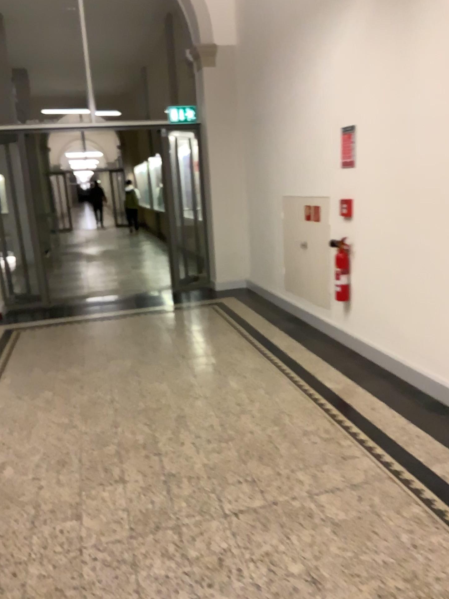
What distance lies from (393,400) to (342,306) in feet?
3.79

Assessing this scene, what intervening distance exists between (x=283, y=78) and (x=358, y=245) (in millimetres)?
1976

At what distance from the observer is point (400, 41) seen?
10.1 feet

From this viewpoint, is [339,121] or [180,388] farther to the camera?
[339,121]

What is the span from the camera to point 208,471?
254 cm

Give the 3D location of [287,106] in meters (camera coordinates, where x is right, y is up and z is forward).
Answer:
(0.60, 1.82, 4.75)

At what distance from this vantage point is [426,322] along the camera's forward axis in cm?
317

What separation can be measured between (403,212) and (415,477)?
66.1 inches

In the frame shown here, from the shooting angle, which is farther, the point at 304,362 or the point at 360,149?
the point at 304,362

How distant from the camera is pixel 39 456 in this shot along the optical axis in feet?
9.05

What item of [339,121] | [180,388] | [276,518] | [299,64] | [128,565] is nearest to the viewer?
[128,565]

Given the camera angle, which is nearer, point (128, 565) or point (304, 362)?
point (128, 565)

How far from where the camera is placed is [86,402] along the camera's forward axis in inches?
134

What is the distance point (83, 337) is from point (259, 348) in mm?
1778

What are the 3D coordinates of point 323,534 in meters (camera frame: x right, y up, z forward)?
(0.39, -0.93, 2.02)

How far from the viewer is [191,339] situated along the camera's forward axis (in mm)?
4724

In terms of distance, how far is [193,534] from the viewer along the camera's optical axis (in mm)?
2072

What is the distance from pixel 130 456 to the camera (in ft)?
8.88

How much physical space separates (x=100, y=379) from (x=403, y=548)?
98.5 inches

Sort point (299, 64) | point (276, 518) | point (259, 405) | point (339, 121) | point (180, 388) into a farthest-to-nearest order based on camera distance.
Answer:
point (299, 64) > point (339, 121) > point (180, 388) > point (259, 405) > point (276, 518)

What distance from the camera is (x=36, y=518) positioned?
223 cm

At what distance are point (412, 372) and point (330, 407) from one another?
65 centimetres

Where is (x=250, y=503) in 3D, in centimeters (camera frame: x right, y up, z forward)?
(11, -90, 224)
